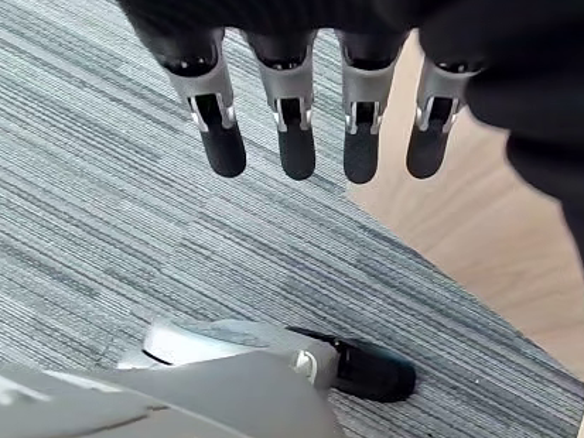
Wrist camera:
[request] Estimate how far from the lens the surface at (361, 3) is.
[reply] 2.5 inches
[request] What's the range from the camera to the surface at (293, 267)?
[reply] 22.7 inches
[request] which is nearer, the surface at (532, 245) or the surface at (164, 287)
[reply] the surface at (532, 245)
[request] How far is the surface at (272, 75) from where the picture was taken?
[reply] 5.4 inches
[request] What depth would a depth sensor at the camera report for the surface at (243, 61)?
[reply] 27.0 inches
[request] camera to the surface at (153, 311) distance pls
[reply] 22.0 inches
